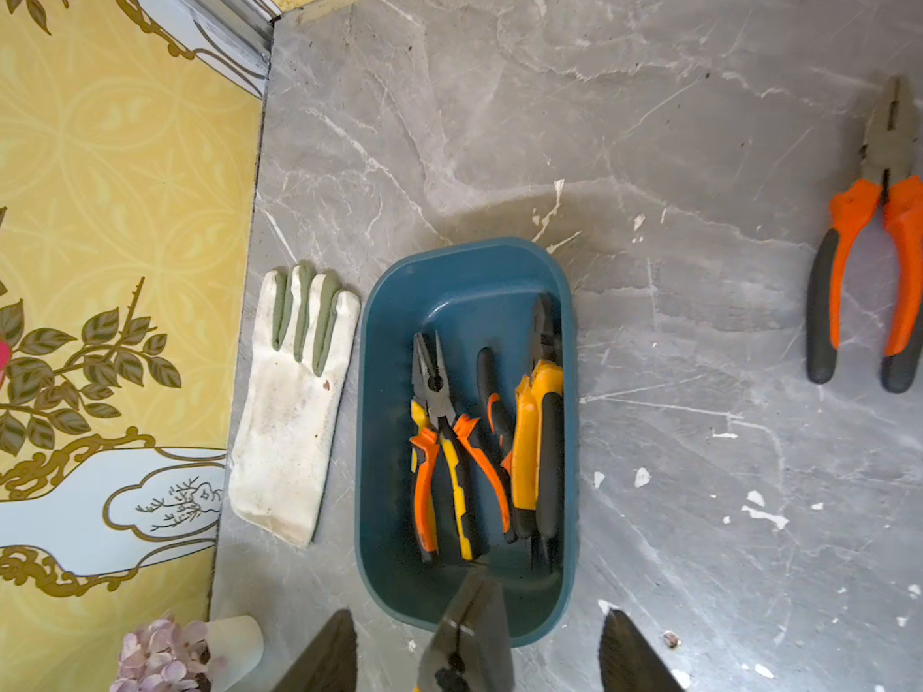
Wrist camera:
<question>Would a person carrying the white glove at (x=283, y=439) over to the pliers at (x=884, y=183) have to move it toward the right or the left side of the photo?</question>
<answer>right</answer>
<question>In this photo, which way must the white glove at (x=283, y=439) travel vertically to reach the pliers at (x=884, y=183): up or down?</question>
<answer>up</answer>
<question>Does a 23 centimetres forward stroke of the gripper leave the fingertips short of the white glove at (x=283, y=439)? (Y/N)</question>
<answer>Y</answer>
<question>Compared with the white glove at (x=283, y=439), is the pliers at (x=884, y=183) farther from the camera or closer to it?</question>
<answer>closer</answer>
